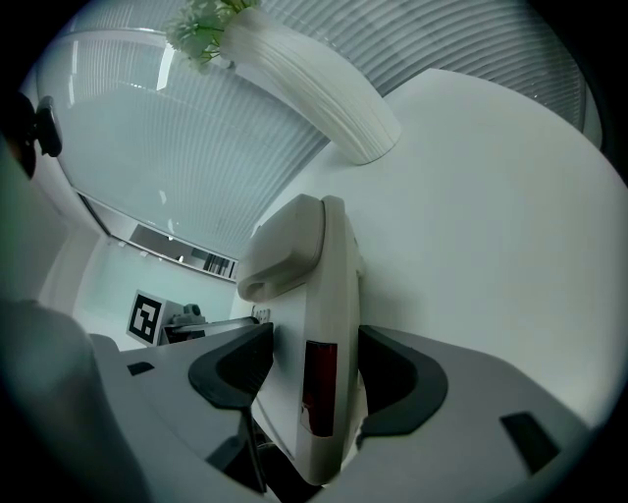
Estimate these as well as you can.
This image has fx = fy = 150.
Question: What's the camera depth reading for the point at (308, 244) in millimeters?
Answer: 72 millimeters.

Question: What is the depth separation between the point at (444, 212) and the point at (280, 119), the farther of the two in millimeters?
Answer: 216 millimeters.

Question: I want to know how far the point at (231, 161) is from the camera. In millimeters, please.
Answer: 389 millimeters.

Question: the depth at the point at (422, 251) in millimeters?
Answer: 88 millimeters.

